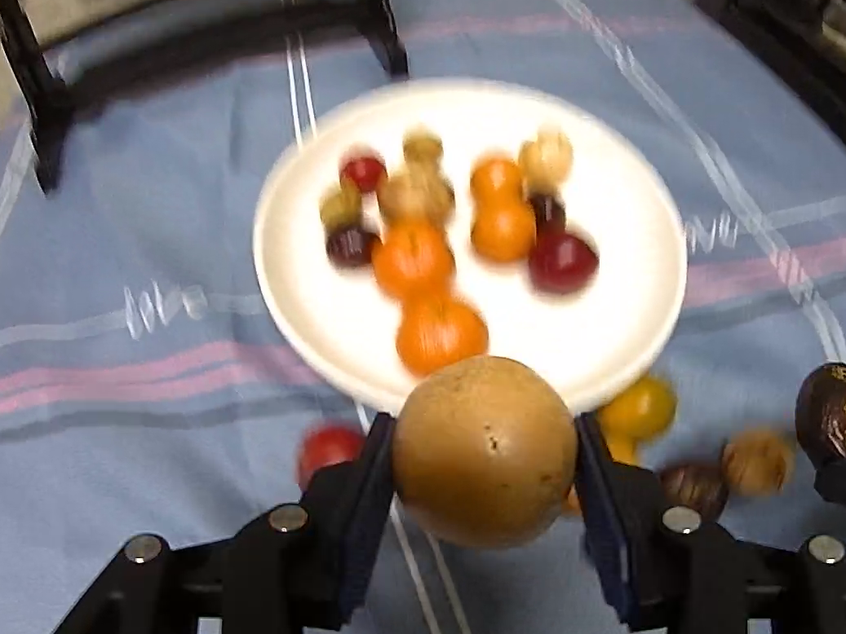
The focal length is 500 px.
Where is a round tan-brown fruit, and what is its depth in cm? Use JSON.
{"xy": [484, 464], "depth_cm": 9.8}
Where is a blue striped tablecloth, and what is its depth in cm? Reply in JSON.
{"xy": [157, 432], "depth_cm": 21.8}
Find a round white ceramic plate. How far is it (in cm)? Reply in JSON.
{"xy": [647, 204], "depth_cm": 31.5}
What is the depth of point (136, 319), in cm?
25.1
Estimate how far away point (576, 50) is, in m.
0.447
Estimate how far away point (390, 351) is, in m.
0.259
